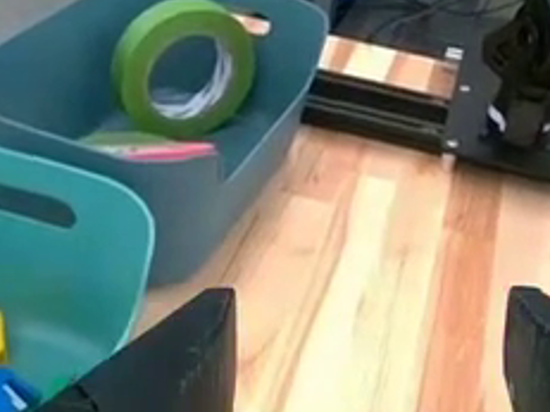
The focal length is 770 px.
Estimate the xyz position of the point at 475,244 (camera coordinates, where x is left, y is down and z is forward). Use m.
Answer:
(-0.156, 0.029, 0.596)

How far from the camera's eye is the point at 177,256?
0.509 m

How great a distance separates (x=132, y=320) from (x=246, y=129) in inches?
12.26

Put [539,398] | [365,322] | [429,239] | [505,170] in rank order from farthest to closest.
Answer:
[505,170] > [429,239] > [365,322] > [539,398]

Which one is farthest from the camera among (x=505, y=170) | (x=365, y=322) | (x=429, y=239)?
(x=505, y=170)

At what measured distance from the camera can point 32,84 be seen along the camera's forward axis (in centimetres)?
56.7

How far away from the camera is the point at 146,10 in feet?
2.172

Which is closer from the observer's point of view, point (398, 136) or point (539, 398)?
point (539, 398)

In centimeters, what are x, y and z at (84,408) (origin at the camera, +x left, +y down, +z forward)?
(1.7, 1.8, 7.0)

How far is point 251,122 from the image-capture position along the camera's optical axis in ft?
2.226

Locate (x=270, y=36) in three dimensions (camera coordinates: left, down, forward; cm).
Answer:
(0.3, -14.4, 65.5)

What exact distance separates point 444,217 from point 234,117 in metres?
0.203

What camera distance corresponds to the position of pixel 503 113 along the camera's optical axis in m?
0.665

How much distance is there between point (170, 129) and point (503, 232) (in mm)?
284

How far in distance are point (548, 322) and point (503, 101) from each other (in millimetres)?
601

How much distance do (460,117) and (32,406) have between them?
0.442 metres

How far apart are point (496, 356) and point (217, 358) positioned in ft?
1.481

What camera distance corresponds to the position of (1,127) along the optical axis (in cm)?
45.8

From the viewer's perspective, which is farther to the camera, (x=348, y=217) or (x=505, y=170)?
(x=505, y=170)

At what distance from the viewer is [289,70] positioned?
65.0 centimetres

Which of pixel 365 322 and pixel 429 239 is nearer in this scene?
pixel 365 322

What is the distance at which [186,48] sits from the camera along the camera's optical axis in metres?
0.664

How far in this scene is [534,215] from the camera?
2.070ft
